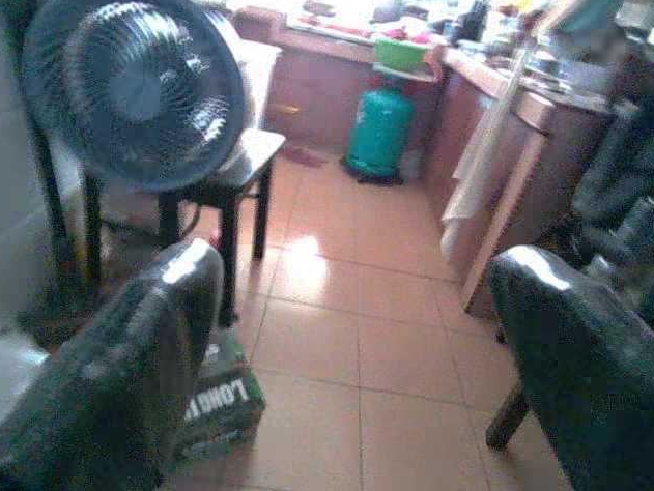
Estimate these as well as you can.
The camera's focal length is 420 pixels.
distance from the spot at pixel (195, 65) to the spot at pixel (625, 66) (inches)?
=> 42.6
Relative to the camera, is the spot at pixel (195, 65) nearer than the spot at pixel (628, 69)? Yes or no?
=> Yes
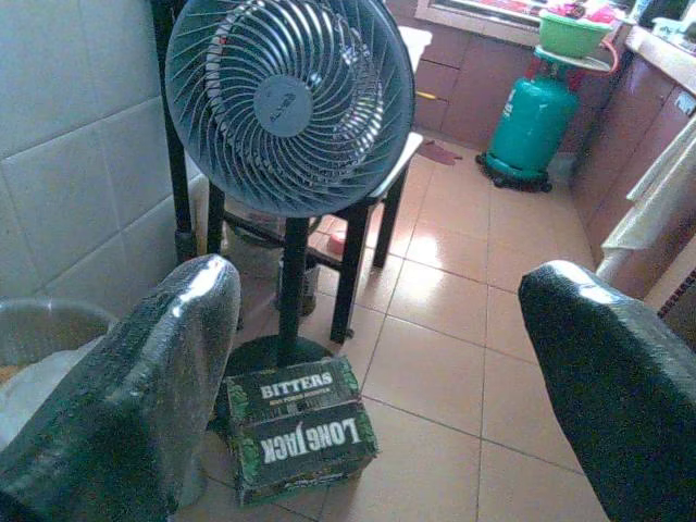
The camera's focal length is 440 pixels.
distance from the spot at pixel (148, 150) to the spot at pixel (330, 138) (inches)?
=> 21.6
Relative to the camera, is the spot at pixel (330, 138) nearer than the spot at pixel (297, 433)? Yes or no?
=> Yes
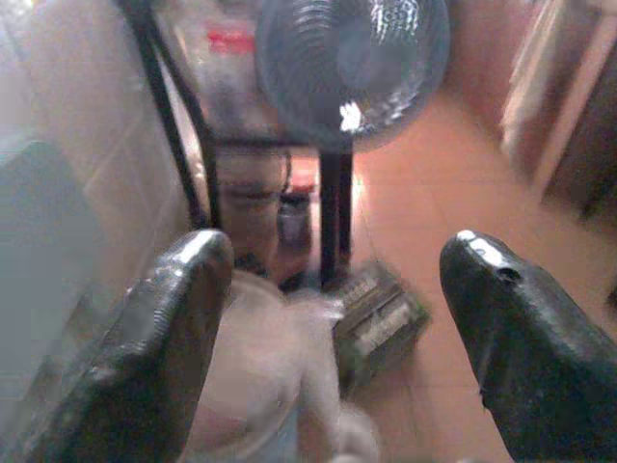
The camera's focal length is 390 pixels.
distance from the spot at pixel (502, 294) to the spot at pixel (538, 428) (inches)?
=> 0.9
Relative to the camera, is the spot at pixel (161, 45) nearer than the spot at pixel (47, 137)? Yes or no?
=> No
